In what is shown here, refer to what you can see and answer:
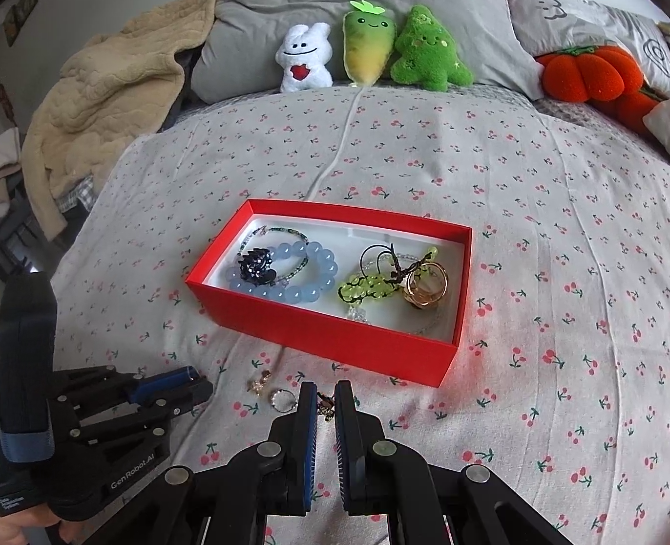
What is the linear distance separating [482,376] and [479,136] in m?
0.308

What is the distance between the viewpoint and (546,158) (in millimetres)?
297

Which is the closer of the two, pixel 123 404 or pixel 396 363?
pixel 396 363

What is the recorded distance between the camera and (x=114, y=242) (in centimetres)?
35.8

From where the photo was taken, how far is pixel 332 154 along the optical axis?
367 mm

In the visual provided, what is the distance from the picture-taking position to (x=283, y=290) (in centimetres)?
19.0

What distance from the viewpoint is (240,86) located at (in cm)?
65.4

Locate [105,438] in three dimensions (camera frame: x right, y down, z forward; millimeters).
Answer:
(-121, 81, 105)

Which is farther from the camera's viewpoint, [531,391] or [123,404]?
[123,404]

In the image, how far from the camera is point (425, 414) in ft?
0.521

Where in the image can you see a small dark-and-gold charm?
(325, 404)

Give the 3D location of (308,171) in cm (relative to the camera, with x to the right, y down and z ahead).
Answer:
(-3.0, -12.0, 34.4)

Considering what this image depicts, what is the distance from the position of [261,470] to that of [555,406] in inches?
7.13

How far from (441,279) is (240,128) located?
16.40 inches

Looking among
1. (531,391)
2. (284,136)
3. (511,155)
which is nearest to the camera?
(531,391)

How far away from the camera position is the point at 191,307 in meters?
0.238

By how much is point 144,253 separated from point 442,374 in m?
0.335

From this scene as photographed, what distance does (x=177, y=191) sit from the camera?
391 millimetres
